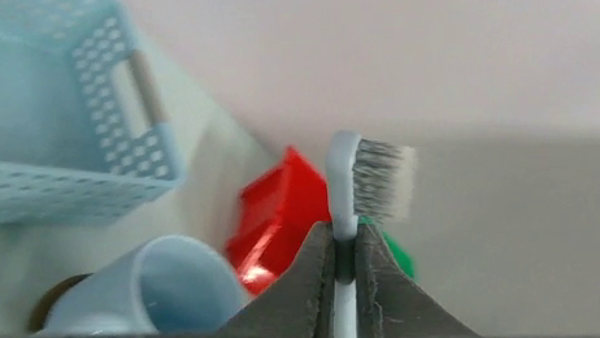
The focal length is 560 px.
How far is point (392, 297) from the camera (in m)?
0.09
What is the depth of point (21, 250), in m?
0.40
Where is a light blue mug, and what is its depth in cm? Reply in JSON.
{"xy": [166, 291], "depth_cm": 40.3}
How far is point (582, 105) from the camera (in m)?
0.76
